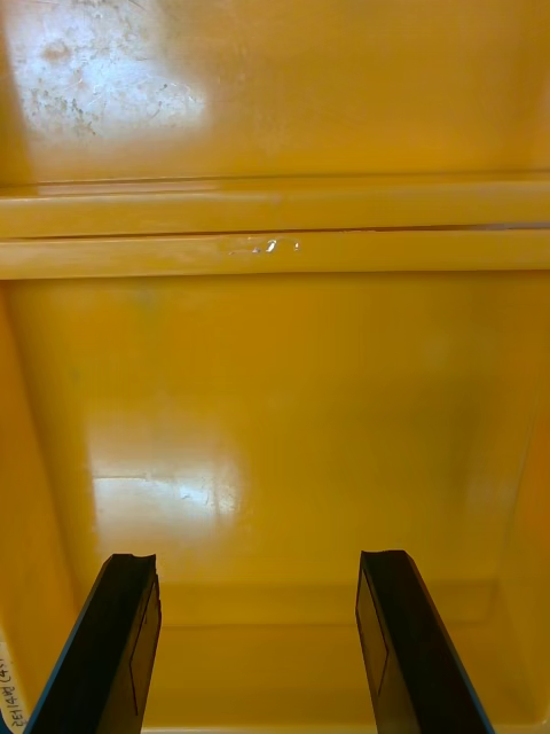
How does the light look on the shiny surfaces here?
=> Bright, whitish glare patches on the left
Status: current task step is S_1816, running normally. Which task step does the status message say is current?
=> The current task step is S_1816.
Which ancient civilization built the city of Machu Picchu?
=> Machu Picchu was built by the Inca.
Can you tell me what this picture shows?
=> It shows the inside of empty yellow plastic bins, with two dark gripper fingers reaching in from the bottom of the view.
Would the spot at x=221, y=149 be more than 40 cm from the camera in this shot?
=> no
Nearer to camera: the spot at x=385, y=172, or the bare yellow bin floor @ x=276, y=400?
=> The spot at x=385, y=172, by the look of it.
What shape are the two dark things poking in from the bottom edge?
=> They are long, straight bars with blunt ends.
